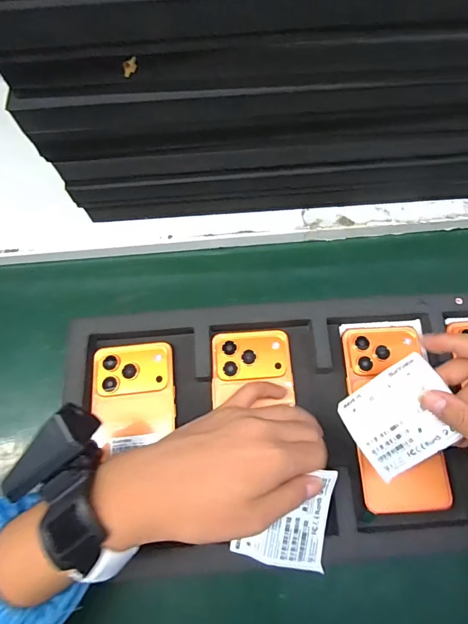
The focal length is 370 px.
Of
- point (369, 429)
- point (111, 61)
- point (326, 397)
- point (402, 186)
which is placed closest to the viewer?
point (111, 61)

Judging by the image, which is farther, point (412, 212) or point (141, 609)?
point (412, 212)

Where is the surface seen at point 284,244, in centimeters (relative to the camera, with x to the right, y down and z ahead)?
(5.8, -7.7, 41.5)

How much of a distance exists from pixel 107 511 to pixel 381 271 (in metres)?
0.33

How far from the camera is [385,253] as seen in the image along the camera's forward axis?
0.41m

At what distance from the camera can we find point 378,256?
0.41m

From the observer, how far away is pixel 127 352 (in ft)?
1.21

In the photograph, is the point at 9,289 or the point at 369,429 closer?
the point at 369,429

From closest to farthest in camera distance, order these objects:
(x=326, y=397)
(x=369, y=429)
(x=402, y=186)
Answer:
(x=369, y=429), (x=326, y=397), (x=402, y=186)

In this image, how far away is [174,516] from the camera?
244 mm

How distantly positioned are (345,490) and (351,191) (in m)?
0.29

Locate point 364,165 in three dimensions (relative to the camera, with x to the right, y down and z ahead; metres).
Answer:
(0.129, -0.145, 0.358)

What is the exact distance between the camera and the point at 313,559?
11.60 inches

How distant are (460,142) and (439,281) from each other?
13.6 cm

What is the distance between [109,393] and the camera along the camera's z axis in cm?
36.0

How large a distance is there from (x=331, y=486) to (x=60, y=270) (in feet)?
1.15

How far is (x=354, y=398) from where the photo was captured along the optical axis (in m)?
0.32

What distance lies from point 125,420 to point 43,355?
0.405 ft

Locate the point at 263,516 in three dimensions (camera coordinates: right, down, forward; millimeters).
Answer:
(20, 137, 254)

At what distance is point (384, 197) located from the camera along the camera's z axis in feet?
1.34

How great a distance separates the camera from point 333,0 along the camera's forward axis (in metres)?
0.23

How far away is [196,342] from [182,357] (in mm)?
22

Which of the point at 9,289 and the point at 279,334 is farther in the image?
the point at 9,289
